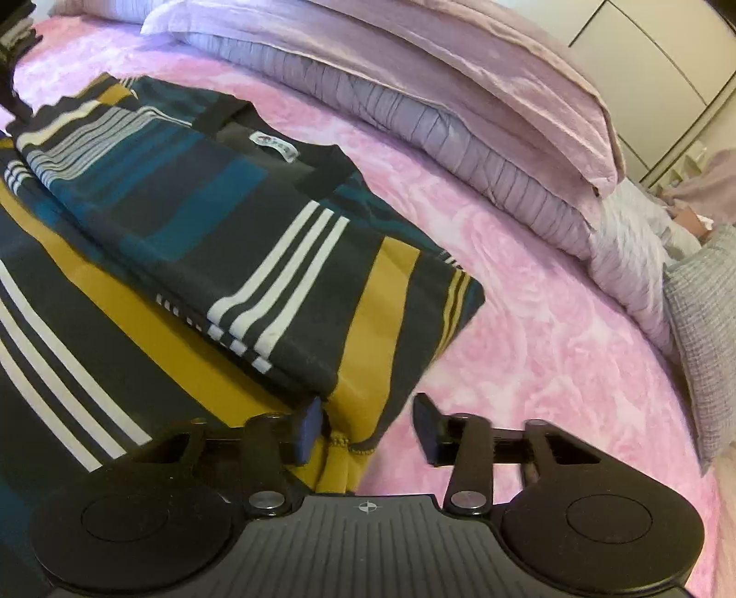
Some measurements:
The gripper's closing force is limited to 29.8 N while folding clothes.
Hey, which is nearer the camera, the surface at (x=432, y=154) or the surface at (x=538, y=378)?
The surface at (x=538, y=378).
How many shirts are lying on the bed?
There is one shirt on the bed.
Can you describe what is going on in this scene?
A dark shirt with stripes in white, mustard and blue is being folded on a bed with a pink floral cover. A black gripper is holding or touching the fabric at the bottom of the view, and part of another dark device shows at the upper left. Pillows and bedding in soft purple and grey lie beyond the shirt.
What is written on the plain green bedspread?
The bedspread isn't plain green; it is pink with a rose pattern, and no writing can be seen on it.
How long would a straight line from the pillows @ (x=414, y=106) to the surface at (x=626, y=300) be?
Around 46.7 centimetres.
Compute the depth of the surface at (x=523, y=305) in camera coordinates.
Around 36.5 centimetres.
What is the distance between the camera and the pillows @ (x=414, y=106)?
Around 39.0 centimetres.
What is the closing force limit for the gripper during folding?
The closing force limit is 29.8 N.
